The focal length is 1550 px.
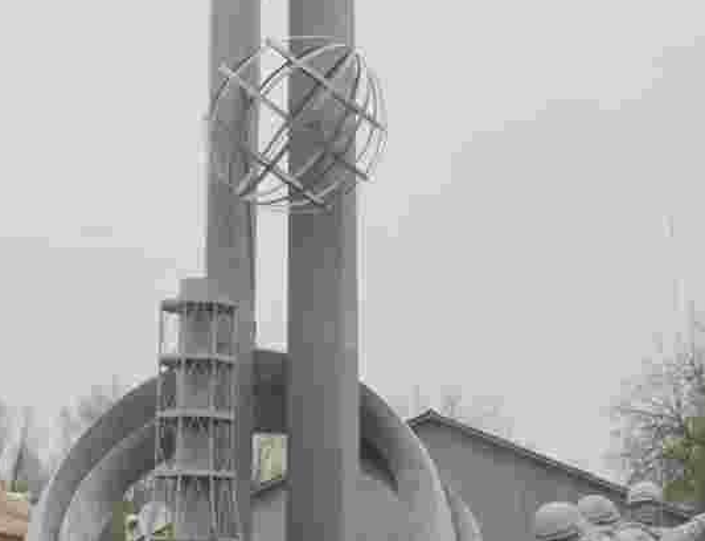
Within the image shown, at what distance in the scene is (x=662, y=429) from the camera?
42.9 m

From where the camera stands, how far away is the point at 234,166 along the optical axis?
12977mm

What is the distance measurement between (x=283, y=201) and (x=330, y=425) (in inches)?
74.4

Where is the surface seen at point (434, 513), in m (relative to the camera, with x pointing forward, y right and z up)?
(12.40, 0.65, -1.94)

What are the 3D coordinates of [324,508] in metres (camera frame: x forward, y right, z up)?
(12.72, -0.23, -1.95)

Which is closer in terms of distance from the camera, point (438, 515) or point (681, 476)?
point (438, 515)

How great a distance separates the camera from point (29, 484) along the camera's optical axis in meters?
68.7

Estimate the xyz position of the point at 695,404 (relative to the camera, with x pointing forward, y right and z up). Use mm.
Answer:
(43854, 9517, -3725)

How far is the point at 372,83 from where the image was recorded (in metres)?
12.8

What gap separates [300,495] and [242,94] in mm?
3371

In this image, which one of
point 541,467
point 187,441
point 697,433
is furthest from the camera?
point 697,433

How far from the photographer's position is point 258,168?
12731 mm

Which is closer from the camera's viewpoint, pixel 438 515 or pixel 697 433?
pixel 438 515

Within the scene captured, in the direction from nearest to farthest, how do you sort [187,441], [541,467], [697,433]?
[187,441] < [541,467] < [697,433]

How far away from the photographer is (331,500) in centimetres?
1272

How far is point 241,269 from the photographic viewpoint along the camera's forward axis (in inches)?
513

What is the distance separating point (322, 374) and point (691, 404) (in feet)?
109

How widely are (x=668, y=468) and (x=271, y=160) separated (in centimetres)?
3130

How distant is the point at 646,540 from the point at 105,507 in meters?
4.24

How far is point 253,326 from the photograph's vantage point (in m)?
13.2

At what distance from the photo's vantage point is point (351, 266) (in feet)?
43.5

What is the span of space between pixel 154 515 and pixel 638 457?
107ft

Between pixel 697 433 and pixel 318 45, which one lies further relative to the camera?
pixel 697 433
